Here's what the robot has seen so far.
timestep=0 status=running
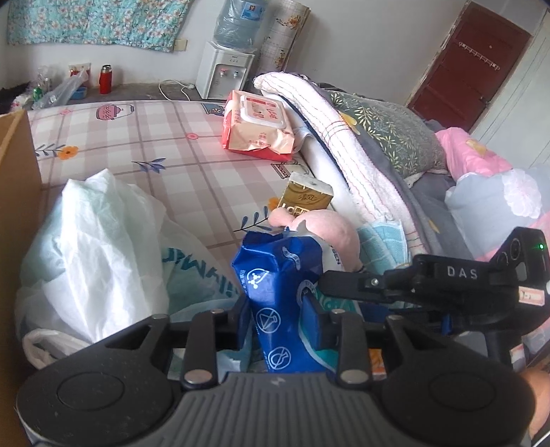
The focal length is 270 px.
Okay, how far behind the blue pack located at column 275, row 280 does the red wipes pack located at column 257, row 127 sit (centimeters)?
My estimate is 25.5 centimetres.
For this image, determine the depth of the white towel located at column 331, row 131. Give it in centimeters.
Roughly 43.9 centimetres.
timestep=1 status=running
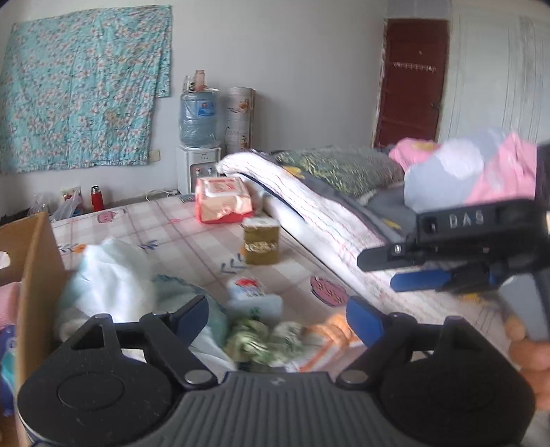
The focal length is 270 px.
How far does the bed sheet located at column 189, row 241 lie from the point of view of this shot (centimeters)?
Around 46.4 centimetres.
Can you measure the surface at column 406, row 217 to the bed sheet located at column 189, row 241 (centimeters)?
roughly 45.6 centimetres
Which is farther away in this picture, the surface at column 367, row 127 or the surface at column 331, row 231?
The surface at column 367, row 127 sits farther back.
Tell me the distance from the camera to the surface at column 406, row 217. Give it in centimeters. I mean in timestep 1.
The camera is 54.6 centimetres from the surface at column 406, row 217.
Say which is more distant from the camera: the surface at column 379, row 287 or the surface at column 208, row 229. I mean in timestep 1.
The surface at column 208, row 229 is the more distant one.
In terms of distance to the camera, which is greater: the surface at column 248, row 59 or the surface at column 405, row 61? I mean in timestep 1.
I'd go with the surface at column 405, row 61.
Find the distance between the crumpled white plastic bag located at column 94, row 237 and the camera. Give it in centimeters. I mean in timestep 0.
Estimated at 12.5 centimetres.
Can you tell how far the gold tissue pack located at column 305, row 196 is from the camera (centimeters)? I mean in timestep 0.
Somewhere near 30.8 centimetres.
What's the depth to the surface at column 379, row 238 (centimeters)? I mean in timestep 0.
The depth is 32.5 centimetres.
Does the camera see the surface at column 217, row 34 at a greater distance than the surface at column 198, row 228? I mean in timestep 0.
Yes
